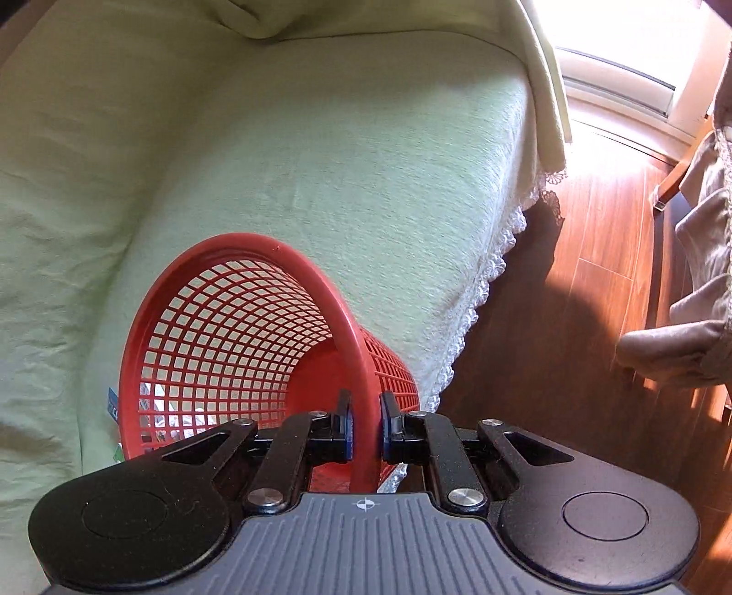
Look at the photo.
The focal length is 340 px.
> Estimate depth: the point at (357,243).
About 36cm.
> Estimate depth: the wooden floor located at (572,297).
About 64cm.
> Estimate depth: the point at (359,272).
About 36cm.
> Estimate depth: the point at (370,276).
About 35cm.
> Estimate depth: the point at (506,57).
About 36cm.
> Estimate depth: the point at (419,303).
About 35cm.
